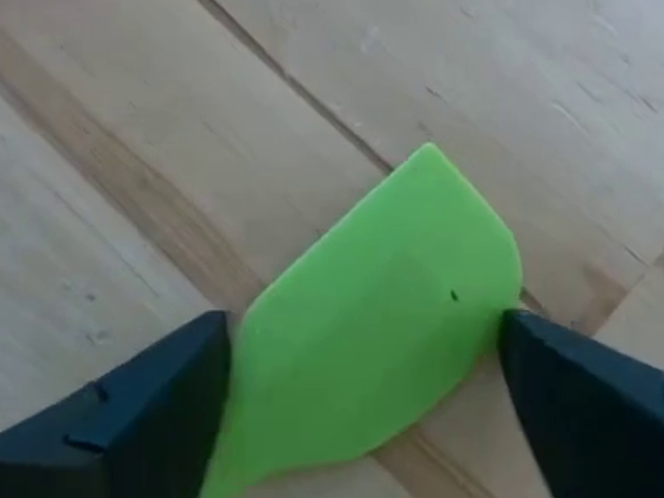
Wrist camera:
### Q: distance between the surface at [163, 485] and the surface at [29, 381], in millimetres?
~34 millimetres

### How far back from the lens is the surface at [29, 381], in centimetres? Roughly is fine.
~9 centimetres

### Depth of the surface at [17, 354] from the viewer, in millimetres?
~91 millimetres

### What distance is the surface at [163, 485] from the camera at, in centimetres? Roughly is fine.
~7 centimetres

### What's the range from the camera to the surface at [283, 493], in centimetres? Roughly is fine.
~9 centimetres

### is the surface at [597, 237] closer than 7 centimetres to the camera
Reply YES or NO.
NO

